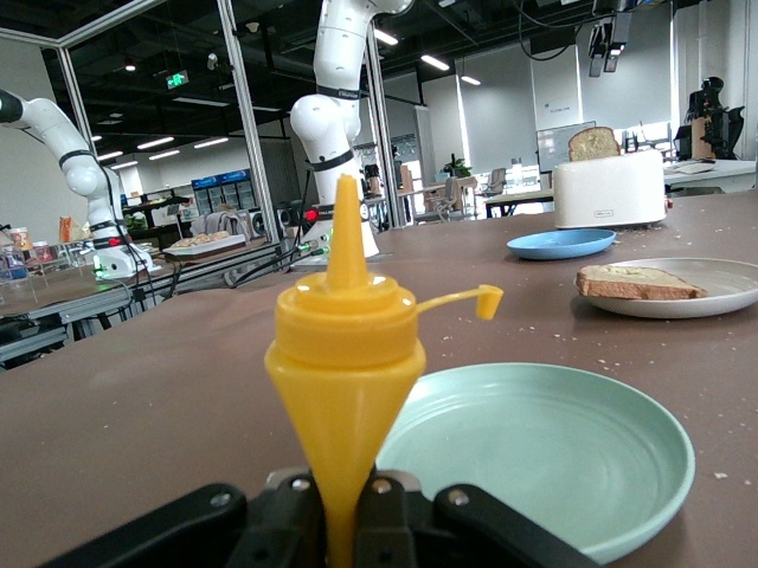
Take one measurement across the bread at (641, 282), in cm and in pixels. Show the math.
Real size ≈ 11.3 cm
Edges: (577, 279), (693, 286)
Size in the image = √((693 - 577)² + (286 - 279)²) = 116 px
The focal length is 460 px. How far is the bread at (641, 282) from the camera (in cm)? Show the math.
Distance from the camera = focal length × real size / size in the image = 460 × 11.3 / 116 = 44.8 cm
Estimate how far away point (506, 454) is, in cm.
28.4
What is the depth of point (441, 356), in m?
0.472
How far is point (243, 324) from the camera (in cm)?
70.8
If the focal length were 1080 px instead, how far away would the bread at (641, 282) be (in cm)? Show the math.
Distance from the camera = focal length × real size / size in the image = 1080 × 11.3 / 116 = 105.2 cm
